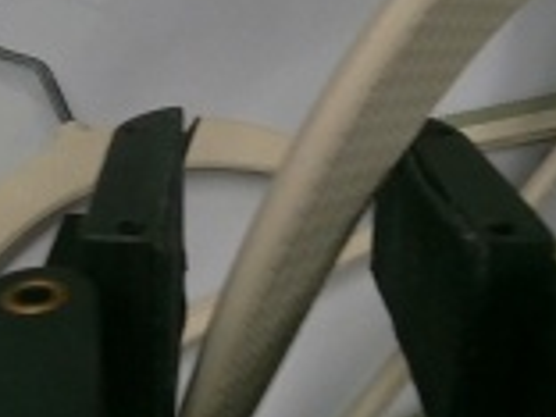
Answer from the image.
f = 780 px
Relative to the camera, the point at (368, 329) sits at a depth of 219 millimetres.
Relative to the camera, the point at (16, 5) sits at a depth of 260 millimetres.
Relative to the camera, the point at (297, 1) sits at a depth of 274 millimetres.
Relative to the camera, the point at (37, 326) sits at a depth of 69 millimetres.
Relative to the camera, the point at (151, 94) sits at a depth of 248 millimetres.
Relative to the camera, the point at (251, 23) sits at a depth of 267 millimetres.
